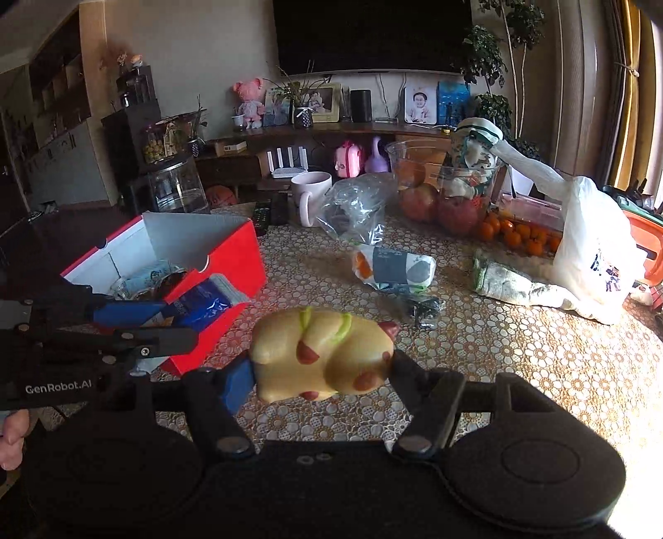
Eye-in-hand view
* **the surface at [88, 384] range from camera:** 0.10m
* **the surface at [131, 347] z-depth:** 0.14m
* **camera proximity the surface at [180, 66] vs the surface at [531, 292]:** the surface at [531, 292]
* **depth of the surface at [354, 97]:** 1.63m
* **depth reading for the surface at [378, 52]:** 1.42m
* **distance camera to the surface at [408, 325]:** 0.38m
